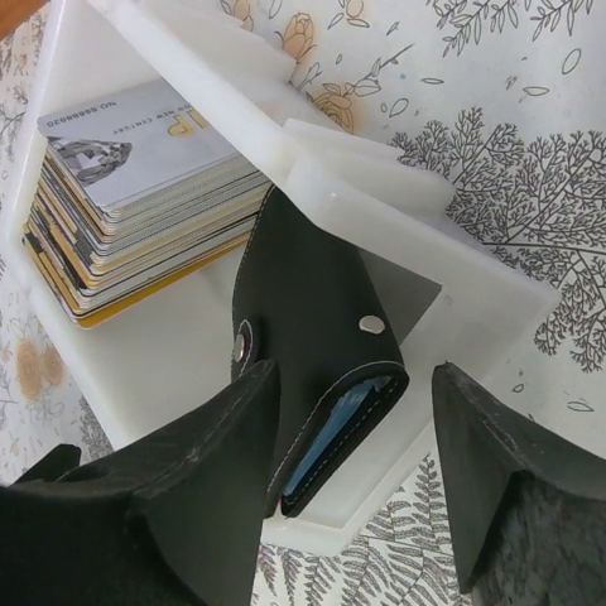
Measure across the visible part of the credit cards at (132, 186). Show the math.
Actual span ≈ 6.9 cm
Opposite edges: (86, 102), (180, 275)
Apparent span = √((180 - 86)² + (275 - 102)²) = 197 px
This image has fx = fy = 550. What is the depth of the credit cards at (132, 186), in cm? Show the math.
Distance from the camera = focal length × actual span / apparent span = 550 × 6.9 / 197 = 19.3 cm
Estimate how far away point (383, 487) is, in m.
0.17
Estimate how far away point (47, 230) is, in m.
0.20
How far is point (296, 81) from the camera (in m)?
0.22
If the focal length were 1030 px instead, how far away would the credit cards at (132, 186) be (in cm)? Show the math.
Distance from the camera = focal length × actual span / apparent span = 1030 × 6.9 / 197 = 36.1 cm
